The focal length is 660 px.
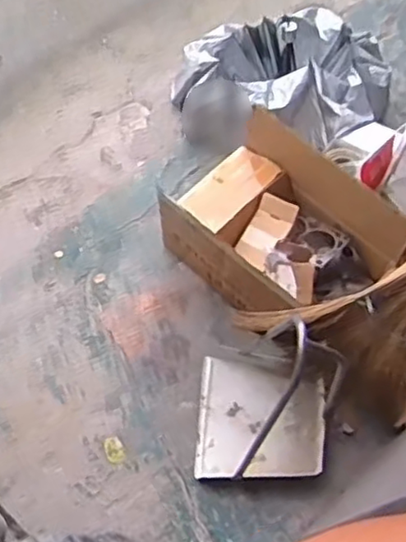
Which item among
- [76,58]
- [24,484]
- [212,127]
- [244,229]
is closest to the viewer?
[24,484]

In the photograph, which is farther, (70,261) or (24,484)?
(70,261)

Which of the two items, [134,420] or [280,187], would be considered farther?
[280,187]

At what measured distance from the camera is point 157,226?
197.8cm

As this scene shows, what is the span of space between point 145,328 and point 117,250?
0.270 metres

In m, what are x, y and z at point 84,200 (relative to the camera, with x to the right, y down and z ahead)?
(-0.365, -0.216, 2.034)

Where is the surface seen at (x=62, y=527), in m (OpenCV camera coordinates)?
(-0.316, 0.575, 1.443)

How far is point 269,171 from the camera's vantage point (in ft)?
6.563

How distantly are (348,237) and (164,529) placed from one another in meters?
0.919

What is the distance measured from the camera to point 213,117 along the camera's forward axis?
2.118 metres

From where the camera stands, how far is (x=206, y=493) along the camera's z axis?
5.046 ft

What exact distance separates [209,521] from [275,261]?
2.142 ft

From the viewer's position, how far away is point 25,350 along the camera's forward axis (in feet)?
5.715

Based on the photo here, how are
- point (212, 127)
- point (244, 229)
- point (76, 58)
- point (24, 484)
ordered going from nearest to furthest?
point (24, 484), point (244, 229), point (212, 127), point (76, 58)

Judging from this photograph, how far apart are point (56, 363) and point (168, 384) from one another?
0.302 m

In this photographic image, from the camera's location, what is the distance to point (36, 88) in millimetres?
2415

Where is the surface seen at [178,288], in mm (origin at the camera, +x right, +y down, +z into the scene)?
(-70, 50, 1903)

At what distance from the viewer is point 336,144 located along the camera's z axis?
2.037 m

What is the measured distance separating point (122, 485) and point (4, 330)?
54.4 cm

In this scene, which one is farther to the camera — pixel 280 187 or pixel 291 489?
pixel 280 187

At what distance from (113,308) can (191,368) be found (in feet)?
0.913

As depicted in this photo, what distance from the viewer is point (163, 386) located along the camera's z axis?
1707mm

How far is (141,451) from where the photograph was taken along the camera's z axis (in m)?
1.587
